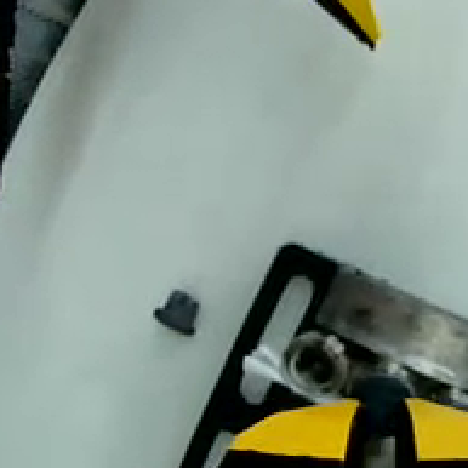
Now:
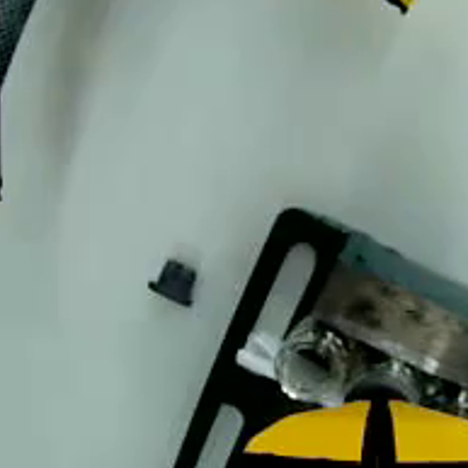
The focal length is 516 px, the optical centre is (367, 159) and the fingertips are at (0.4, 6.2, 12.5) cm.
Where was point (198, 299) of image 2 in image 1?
[200, 327]
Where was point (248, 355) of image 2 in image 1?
[255, 361]
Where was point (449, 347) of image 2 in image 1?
[441, 350]
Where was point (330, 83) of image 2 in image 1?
[322, 131]
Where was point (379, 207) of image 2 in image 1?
[369, 240]
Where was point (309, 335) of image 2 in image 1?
[313, 334]
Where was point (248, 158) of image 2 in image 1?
[246, 199]
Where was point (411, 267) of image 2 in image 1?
[400, 290]
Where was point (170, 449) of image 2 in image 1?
out of view
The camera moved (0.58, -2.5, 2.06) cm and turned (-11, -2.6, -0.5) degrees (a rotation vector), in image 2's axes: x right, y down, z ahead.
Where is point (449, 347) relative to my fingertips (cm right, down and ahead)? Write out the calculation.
Same point in image 1: (441, 350)
Lens distortion: significant, but it mostly cancels in the depth
Without the rotation = (441, 350) rotated by (11, 2.6, 0.5) degrees = (460, 245)
Disparity in y = 245 - 347 = -102 px
Pixels from centre = 245 - 159 = 86 px
Depth = (focal length × move down - pixels from centre × move ahead) / disparity = (516 × (-2.5) - 86 × 2.06) / (-102) = (-1290 - 177.16) / (-102) = -1467.16 / (-102) = 14.4 cm
Right of the camera ≈ 2.4 cm
Down from the camera ≈ 5.6 cm
From the fingertips = (right, down, depth) - fingertips = (2.4, 5.6, 14.4) - (0.4, 6.2, 12.5) = (2.0, -0.6, 1.9) cm
Between the fingers? no
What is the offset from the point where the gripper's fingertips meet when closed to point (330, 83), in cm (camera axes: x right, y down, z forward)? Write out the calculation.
Same point in image 1: (322, 131)
Lens distortion: small
Without the rotation = (322, 131) rotated by (11, 2.6, 0.5) degrees = (345, 29)
Disparity in y = 29 - 83 = -54 px
Pixels from centre = 29 - 159 = -130 px
Depth = (focal length × move down - pixels from centre × move ahead) / disparity = (516 × (-2.5) - (-130) × 2.06) / (-54) = (-1290 - (-267.8)) / (-54) = -1022.2 / (-54) = 18.9 cm
Right of the camera = (x - centre x) × depth / focal length = (330 - 367) × 18.9 / 516 = -1.4 cm
Down from the camera = (y - centre y) × depth / focal length = (83 - 159) × 18.9 / 516 = -2.8 cm
From the fingertips = (right, down, depth) - fingertips = (-1.4, -2.8, 18.9) - (0.4, 6.2, 12.5) = (-1.8, -9.0, 6.4) cm
Between the fingers? no
